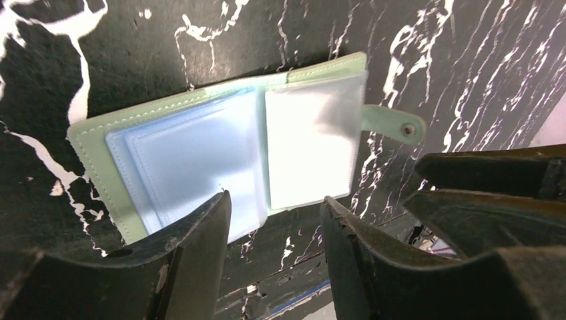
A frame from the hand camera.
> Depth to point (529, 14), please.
28.2cm
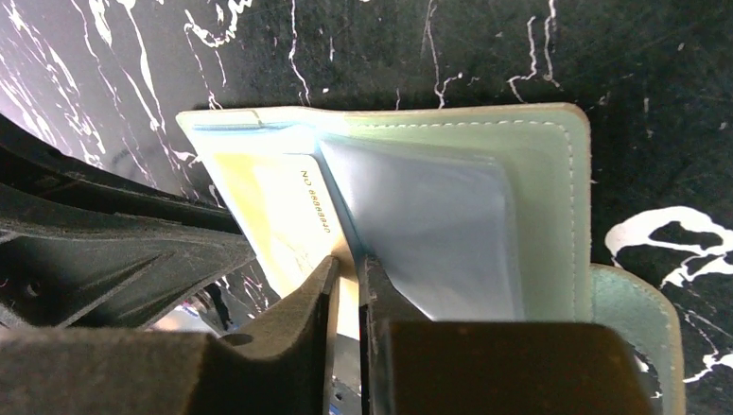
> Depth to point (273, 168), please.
15.7cm
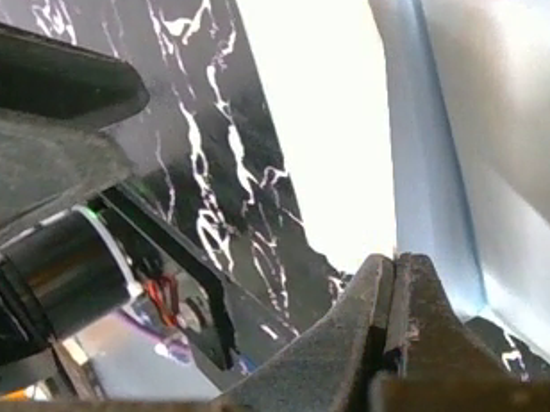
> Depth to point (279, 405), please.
7.7cm
